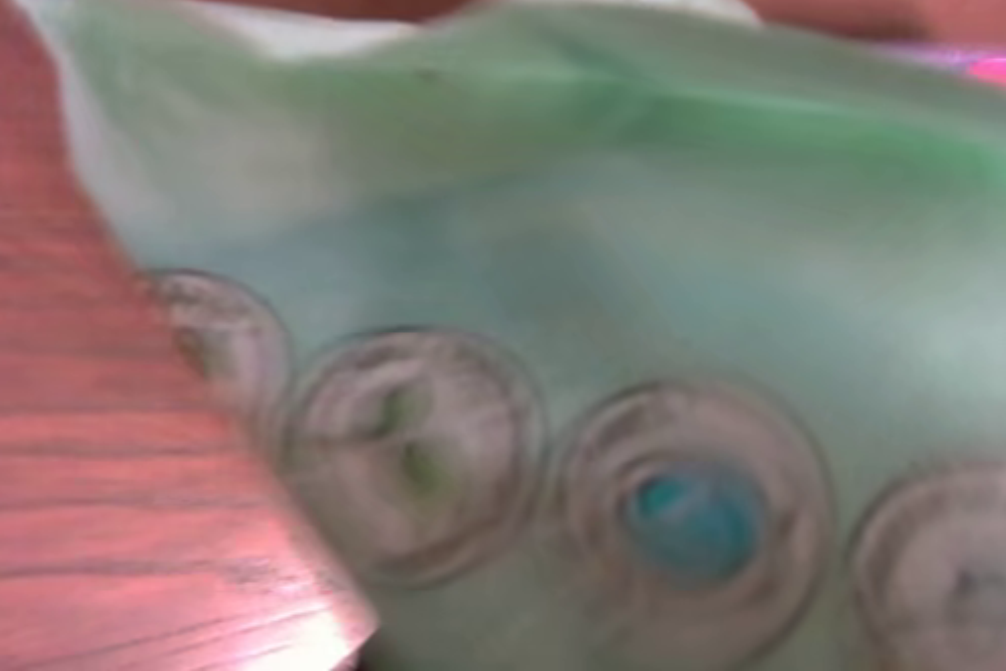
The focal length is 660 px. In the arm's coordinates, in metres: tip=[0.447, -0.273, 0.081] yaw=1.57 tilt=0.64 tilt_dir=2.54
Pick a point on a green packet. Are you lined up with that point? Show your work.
Green packet: at (704, 321)
Spot straight below the gripper: (461, 449)
Gap right in the picture ≈ 0.071 m
Gap up in the picture ≈ 0.037 m
Picture right, in the arm's axes = (cos(yaw), sin(yaw)) = (cos(1.57), sin(1.57)) = (0.001, 1.000)
Picture up, in the arm's axes = (-sin(yaw), cos(yaw)) = (-1.000, 0.001)
Move = gap right × picture right + gap up × picture up = 0.071 × (0.001, 1.000) + 0.037 × (-1.000, 0.001) = (-0.037, 0.071) m
Target = tip + move = (0.447, -0.273) + (-0.037, 0.071) = (0.410, -0.202) m
Length of the move = √((-0.037)² + 0.071²) = 0.080 m
Lined up (within 0.02 m)? 0.080 ≥ 0.02, so no
